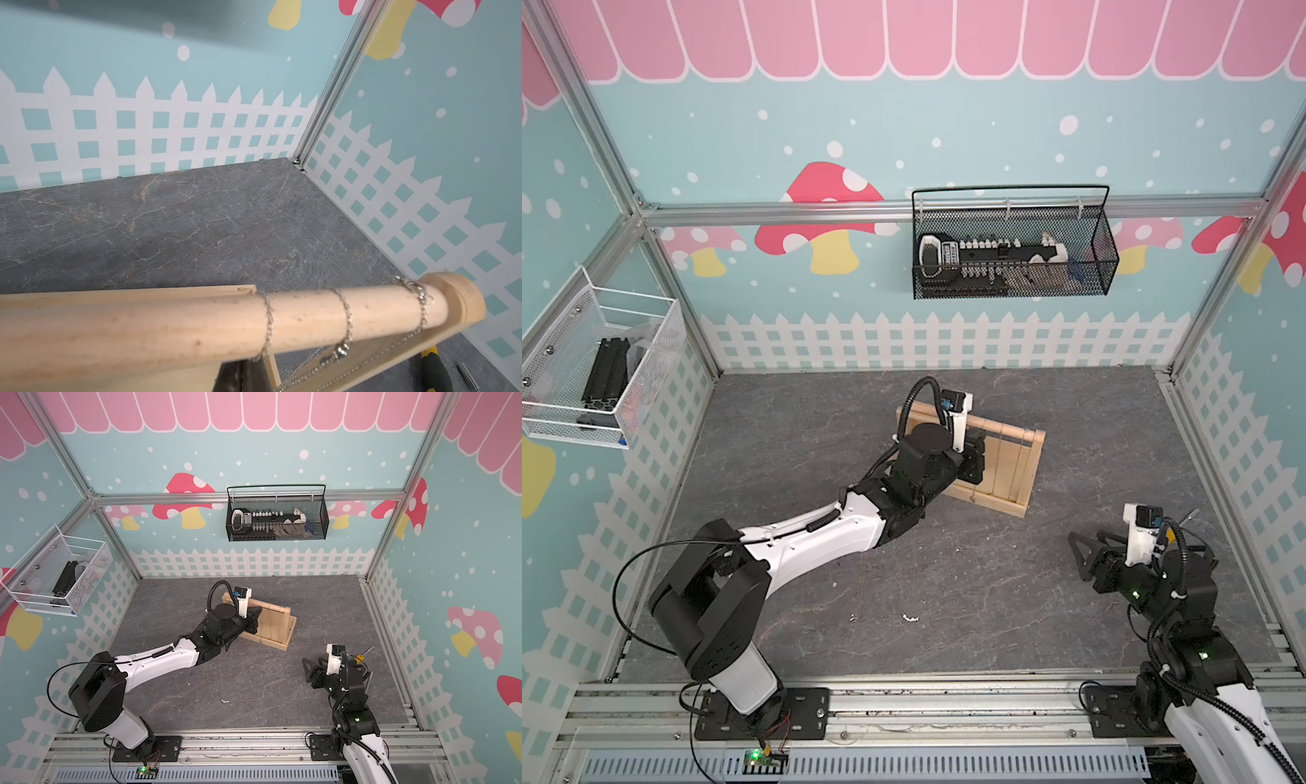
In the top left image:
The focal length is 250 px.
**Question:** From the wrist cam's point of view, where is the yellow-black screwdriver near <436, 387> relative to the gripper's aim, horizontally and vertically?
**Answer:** right 0.265 m and down 0.252 m

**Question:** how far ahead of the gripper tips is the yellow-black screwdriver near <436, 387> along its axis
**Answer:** 0.143 m

